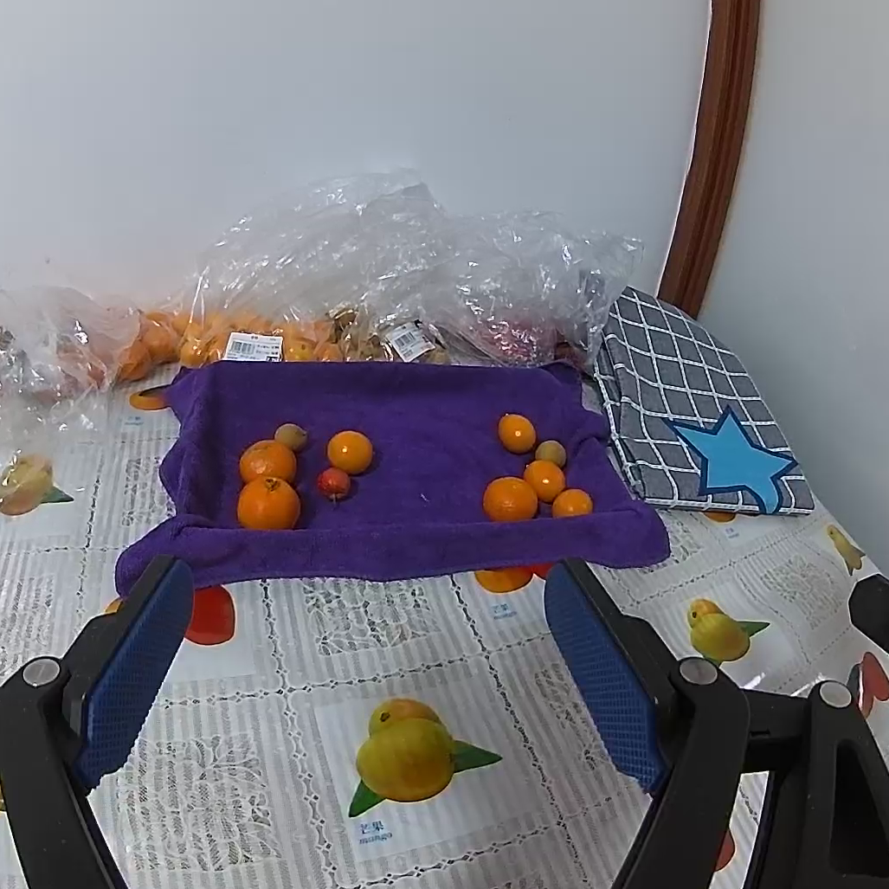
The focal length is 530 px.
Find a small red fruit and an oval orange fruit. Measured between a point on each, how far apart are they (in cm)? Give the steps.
Small red fruit: at (332, 482), depth ≈ 38.0 cm
Oval orange fruit: at (510, 501), depth ≈ 36.9 cm
Gap in the image plane ≈ 12.8 cm
Depth gap = 38.0 − 36.9 = 1.1 cm
Straight-line distance = √(gap in the image plane² + depth gap²) = √(12.8² + 1.1²) = 12.8 cm
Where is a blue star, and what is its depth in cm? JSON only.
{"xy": [731, 462], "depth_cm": 44.0}
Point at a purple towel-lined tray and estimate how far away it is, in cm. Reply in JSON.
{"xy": [241, 408], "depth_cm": 45.4}
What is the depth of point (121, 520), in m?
0.35
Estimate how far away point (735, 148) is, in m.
0.56
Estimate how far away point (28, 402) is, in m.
0.39
